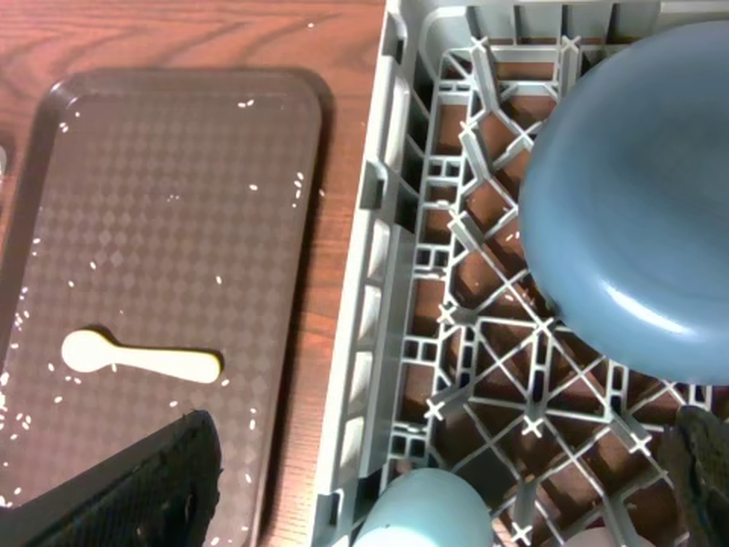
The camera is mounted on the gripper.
**Question:** What do the fingertips have to move, sideways, up/down and forward/back, to reach the light blue cup @ (430, 514) (cm)? Use signs: + is left and down and forward.
**Answer:** +0.2, +14.2, +10.2

